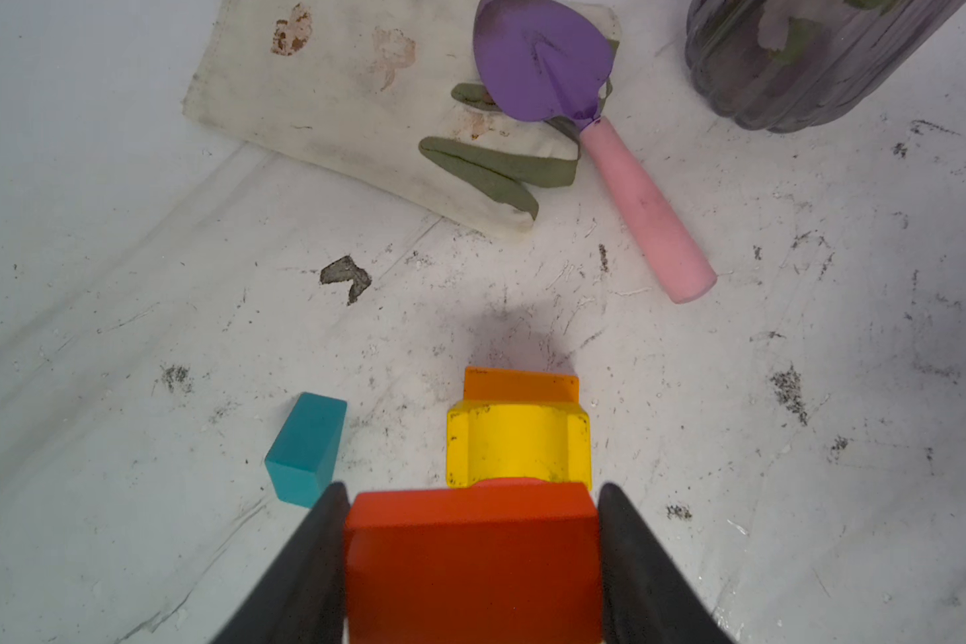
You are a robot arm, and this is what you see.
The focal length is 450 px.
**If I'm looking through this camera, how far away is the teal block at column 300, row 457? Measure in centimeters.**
23.6

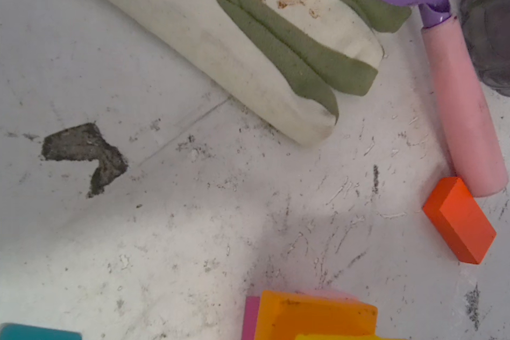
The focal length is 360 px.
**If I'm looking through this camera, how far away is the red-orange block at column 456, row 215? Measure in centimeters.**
22.0

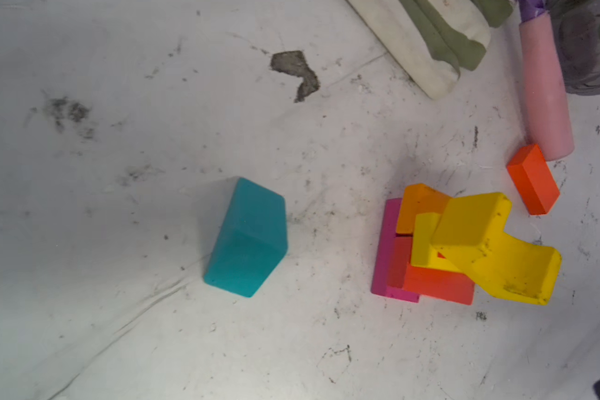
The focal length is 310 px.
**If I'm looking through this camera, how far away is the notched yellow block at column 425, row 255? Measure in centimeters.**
17.2

